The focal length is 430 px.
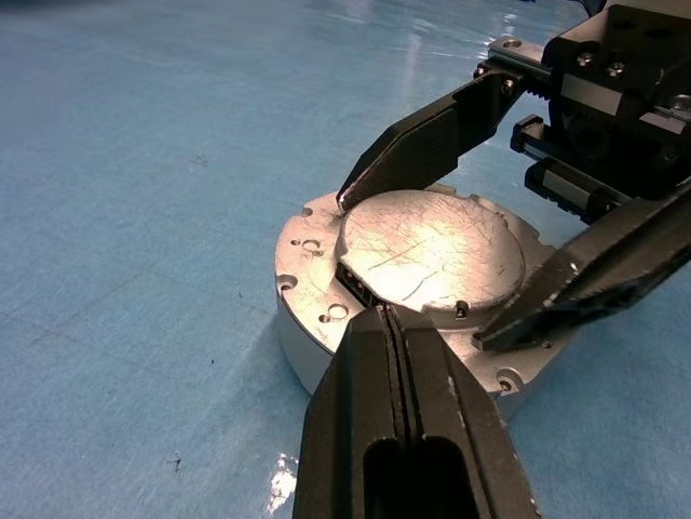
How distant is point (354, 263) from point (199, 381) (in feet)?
0.222

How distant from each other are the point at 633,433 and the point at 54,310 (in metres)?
0.208

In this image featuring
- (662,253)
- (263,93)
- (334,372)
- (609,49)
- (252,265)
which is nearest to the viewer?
(334,372)

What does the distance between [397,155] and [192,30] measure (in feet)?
1.216

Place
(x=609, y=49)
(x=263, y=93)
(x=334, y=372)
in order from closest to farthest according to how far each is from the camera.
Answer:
1. (x=334, y=372)
2. (x=609, y=49)
3. (x=263, y=93)

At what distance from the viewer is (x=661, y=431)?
0.481 feet

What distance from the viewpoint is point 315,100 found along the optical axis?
0.317 meters

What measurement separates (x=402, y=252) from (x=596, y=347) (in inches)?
4.08

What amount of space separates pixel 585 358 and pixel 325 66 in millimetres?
319

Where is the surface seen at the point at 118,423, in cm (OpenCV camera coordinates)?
(-7.0, 4.5, 12.6)

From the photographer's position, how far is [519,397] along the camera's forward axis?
109mm

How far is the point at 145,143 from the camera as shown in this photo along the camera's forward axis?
0.801ft

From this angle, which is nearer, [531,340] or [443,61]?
[531,340]

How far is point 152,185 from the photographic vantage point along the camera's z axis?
21.4 centimetres

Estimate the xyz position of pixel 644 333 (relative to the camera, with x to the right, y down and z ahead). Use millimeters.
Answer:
(123, 26, 180)

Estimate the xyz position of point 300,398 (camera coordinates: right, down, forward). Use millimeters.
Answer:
(-16, 41, 138)

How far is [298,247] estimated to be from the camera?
0.127 metres

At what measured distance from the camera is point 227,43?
0.387 m

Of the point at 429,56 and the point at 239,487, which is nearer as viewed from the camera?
the point at 239,487

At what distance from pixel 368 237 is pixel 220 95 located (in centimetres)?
23.7

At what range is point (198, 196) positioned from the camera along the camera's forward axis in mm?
212

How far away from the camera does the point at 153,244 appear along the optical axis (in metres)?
0.183

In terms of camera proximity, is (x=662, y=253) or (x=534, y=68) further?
(x=534, y=68)
